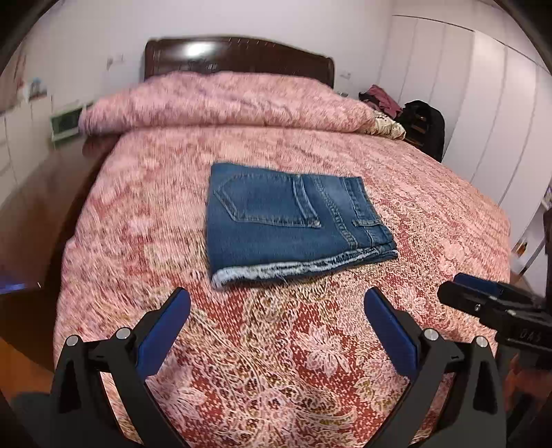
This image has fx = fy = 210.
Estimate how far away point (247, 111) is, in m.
0.723
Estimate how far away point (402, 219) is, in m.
0.373
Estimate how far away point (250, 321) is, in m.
0.191
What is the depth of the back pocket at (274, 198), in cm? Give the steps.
Actual size ≈ 13.8 cm
Endpoints: (215, 194), (309, 201)
Size in pixels = √((309 − 215)² + (201 − 194)²) = 94 px
Distance = focal length × actual size ÷ size in pixels = 210 × 13.8 ÷ 94 = 30.8 cm
